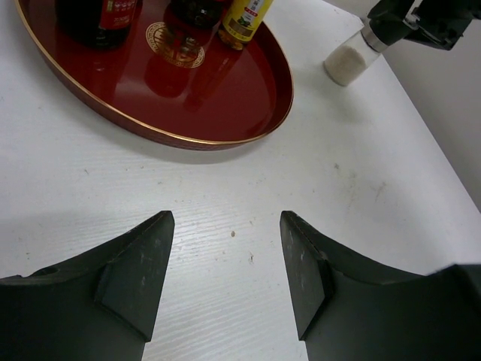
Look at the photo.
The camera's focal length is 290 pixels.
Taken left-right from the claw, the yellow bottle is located 0.016 m right.
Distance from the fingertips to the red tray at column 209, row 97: 0.208 m.
